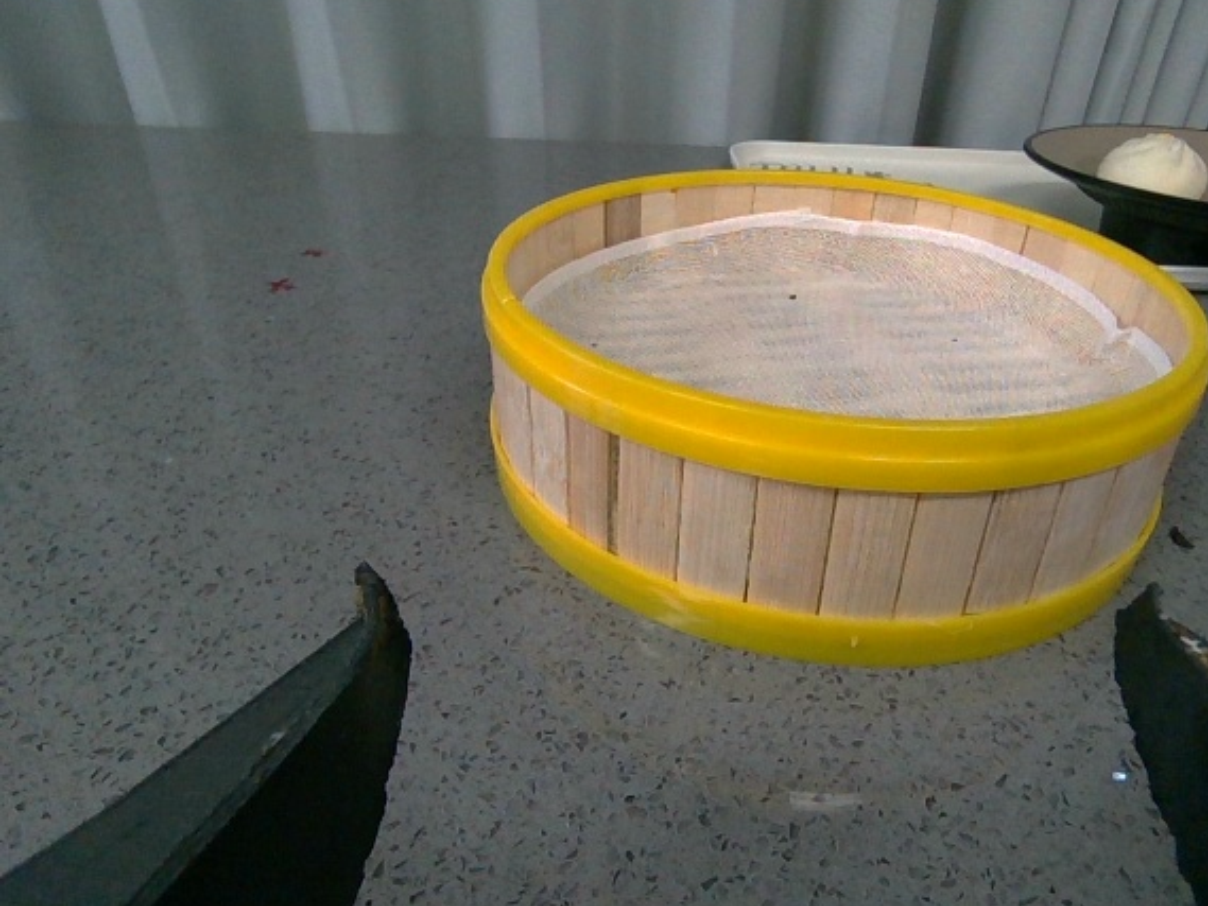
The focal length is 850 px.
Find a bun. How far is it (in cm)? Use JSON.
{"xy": [1151, 160], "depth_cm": 46.5}
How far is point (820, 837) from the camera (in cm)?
16.7
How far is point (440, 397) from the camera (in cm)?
31.5
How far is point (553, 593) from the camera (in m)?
0.23
